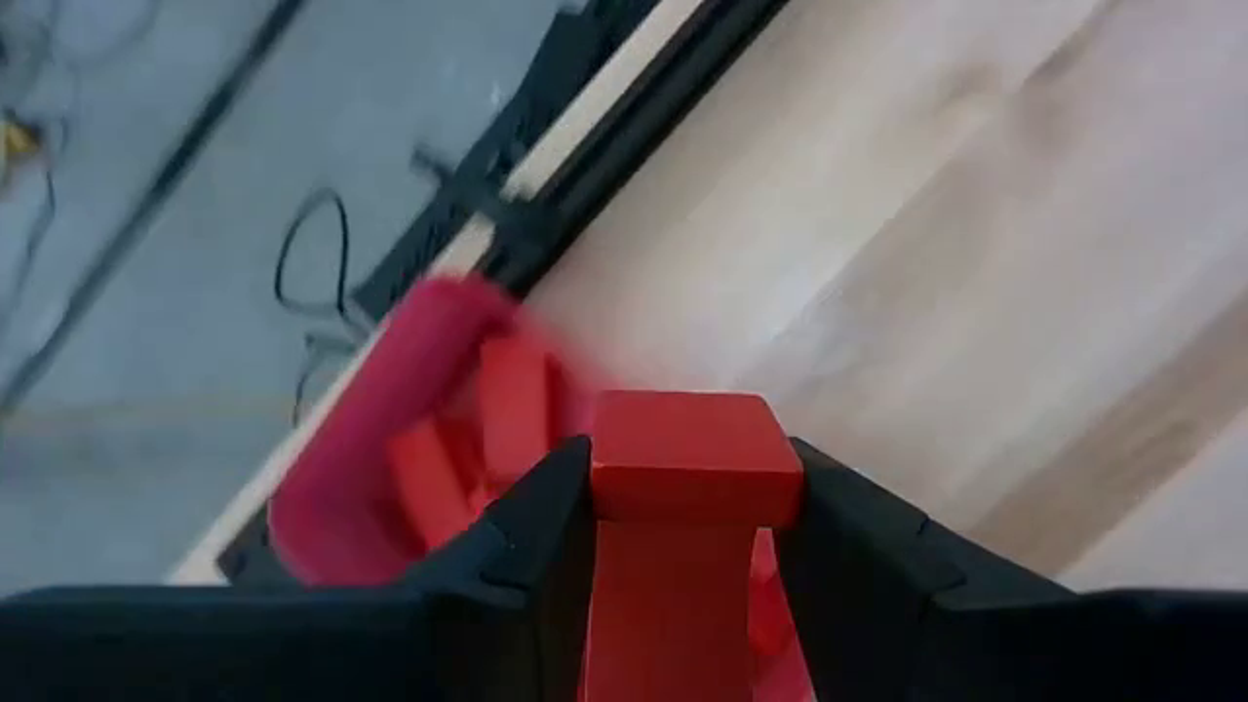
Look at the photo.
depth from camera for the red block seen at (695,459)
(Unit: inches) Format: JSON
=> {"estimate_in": 3.4}
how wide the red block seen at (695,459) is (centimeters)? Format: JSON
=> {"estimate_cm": 2.9}
